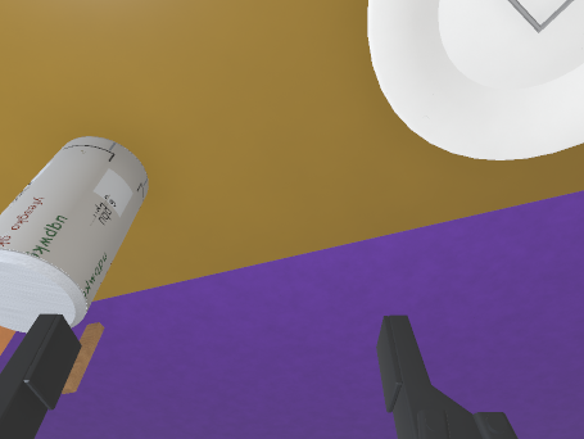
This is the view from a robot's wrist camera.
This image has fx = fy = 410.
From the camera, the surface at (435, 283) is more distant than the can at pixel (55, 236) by 121.0 centimeters.
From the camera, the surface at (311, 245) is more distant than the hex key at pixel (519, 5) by 12.7 centimeters.
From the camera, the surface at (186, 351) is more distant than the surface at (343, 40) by 147.6 centimeters.
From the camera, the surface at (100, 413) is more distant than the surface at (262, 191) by 177.5 centimeters.
